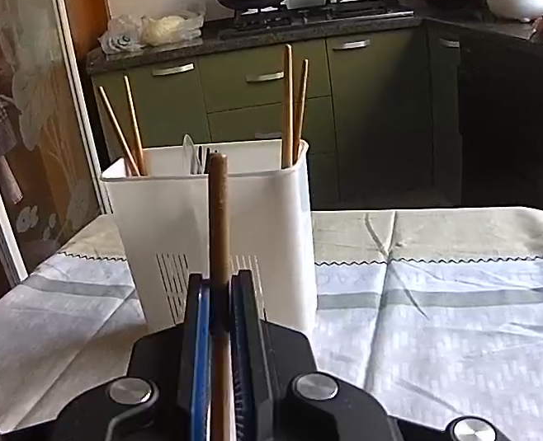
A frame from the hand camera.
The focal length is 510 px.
Question: How far is the spot at <153, 133> from me, looking through this camera?
Answer: Approx. 1.87 meters.

Question: Judging by depth only, is the spot at <467, 7> nearer to the viewer than the spot at <36, 246>? Yes or no?
Answer: No.

Question: What's the depth of the spot at <476, 333> in this frame?
Answer: Approx. 0.38 meters.

Question: Is the spot at <65, 63> or is the spot at <288, 355> the farther one from the camera?
Answer: The spot at <65, 63>.

